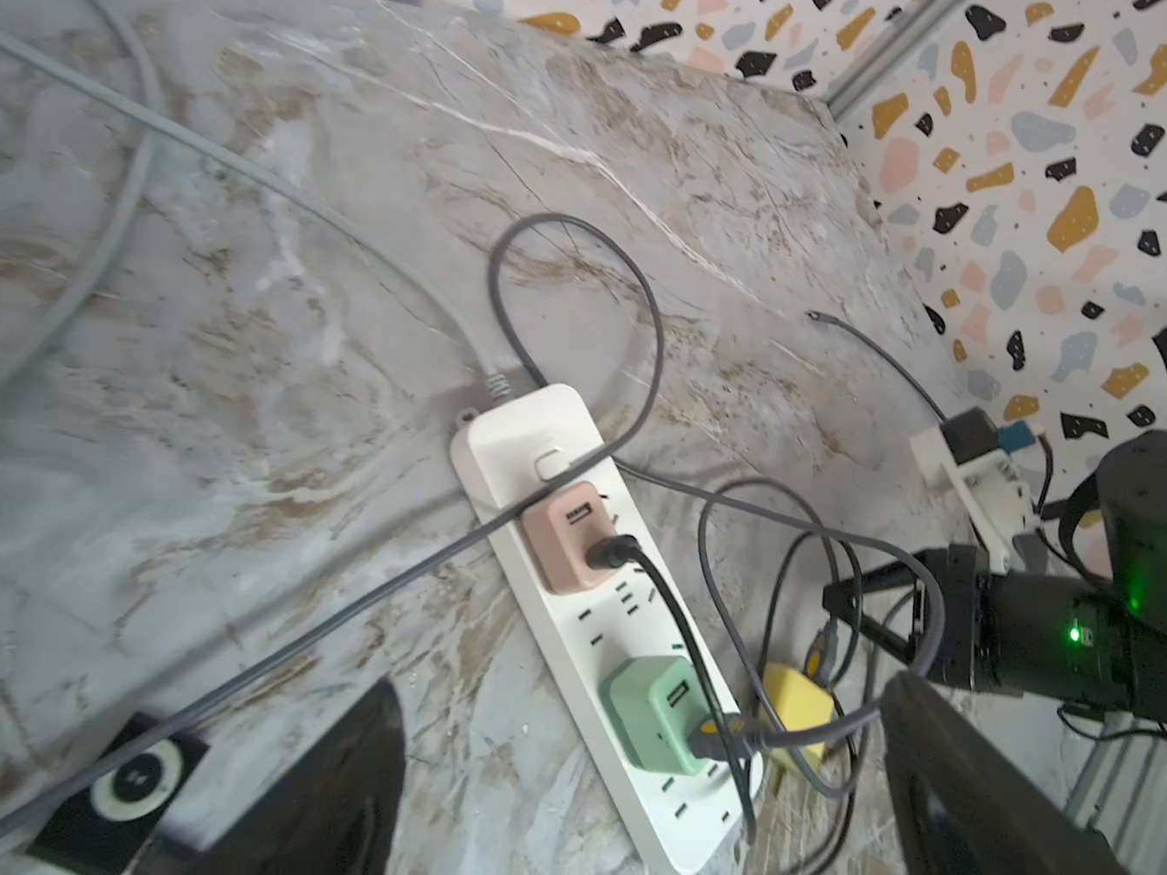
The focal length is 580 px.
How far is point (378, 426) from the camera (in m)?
0.296
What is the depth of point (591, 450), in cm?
32.6
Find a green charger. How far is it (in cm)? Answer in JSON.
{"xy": [642, 714], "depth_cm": 25.1}
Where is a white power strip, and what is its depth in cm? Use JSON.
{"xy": [513, 431], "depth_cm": 30.3}
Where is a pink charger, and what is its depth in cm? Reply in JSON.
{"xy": [568, 540], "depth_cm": 24.8}
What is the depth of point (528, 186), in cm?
41.6
